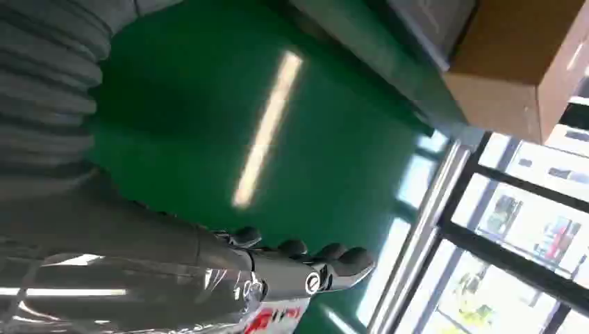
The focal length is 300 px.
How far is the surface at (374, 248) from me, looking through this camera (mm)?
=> 653
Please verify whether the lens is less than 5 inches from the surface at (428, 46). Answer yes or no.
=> No.
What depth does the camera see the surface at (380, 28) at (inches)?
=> 12.2
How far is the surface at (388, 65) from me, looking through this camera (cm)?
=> 34.4
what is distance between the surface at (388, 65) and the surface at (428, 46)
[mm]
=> 45
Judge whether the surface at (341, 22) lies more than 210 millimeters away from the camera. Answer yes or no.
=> Yes.
